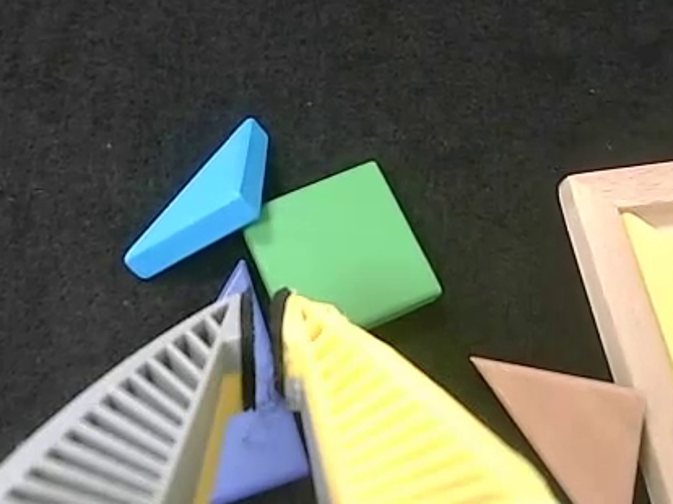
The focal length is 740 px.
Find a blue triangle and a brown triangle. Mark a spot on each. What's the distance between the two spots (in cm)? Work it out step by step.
Blue triangle: pixel (200, 205), depth ≈ 16.5 cm
Brown triangle: pixel (574, 421), depth ≈ 15.6 cm
Difference in the image plane ≈ 9.2 cm
Depth difference = 16.5 - 15.6 = 0.9 cm
Distance = √(difference in the image plane² + depth difference²) = √(9.2² + 0.9²) = 9.2 cm
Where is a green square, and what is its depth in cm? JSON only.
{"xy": [345, 246], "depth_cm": 16.7}
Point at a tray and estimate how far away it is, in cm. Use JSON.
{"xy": [612, 280], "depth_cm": 16.9}
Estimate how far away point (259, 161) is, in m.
0.18
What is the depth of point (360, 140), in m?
0.19
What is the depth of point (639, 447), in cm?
15.8
